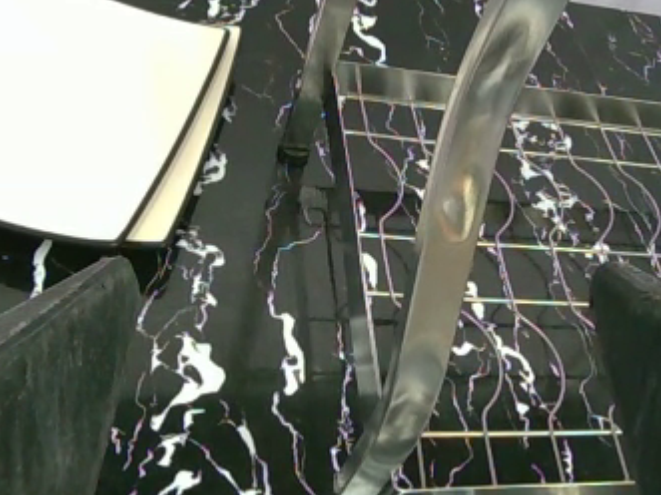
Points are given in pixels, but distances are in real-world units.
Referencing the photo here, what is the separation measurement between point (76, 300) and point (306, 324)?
1.170ft

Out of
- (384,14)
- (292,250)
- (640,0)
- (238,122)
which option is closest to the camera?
(292,250)

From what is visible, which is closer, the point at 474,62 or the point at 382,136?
the point at 474,62

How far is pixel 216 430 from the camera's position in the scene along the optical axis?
42.6cm

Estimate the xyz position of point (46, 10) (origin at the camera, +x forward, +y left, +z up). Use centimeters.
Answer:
(53.8, 19.6, 16.4)

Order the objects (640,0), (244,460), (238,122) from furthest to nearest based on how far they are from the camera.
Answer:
(640,0), (238,122), (244,460)

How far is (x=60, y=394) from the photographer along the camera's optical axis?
0.380 ft

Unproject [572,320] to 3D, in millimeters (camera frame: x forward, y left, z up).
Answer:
(522, -164, -49)

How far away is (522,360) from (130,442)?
239 mm

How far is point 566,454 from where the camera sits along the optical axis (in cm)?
46.3

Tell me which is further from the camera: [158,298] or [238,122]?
[238,122]

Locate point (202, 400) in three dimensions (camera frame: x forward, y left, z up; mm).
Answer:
(434, 68, -81)

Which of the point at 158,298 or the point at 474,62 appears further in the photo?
the point at 158,298

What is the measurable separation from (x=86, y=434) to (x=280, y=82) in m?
0.49

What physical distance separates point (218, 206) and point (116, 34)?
0.15 meters

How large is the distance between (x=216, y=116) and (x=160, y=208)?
0.10 m

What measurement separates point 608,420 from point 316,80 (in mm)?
282

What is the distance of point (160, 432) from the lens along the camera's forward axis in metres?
0.42

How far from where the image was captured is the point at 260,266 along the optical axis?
0.49 metres

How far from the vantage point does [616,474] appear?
1.518 feet

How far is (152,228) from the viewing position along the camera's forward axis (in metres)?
0.46

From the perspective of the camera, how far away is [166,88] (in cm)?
52.6

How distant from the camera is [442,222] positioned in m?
0.27
